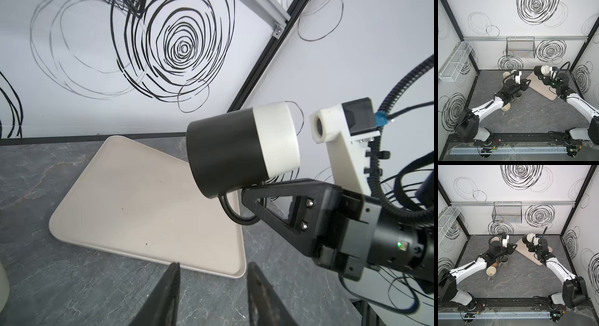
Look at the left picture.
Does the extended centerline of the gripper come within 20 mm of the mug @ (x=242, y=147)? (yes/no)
No.
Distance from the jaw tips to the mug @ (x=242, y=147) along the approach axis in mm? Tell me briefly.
99 mm more.
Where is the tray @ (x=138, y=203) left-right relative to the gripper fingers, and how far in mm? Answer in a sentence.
It comes to 158 mm to the left.
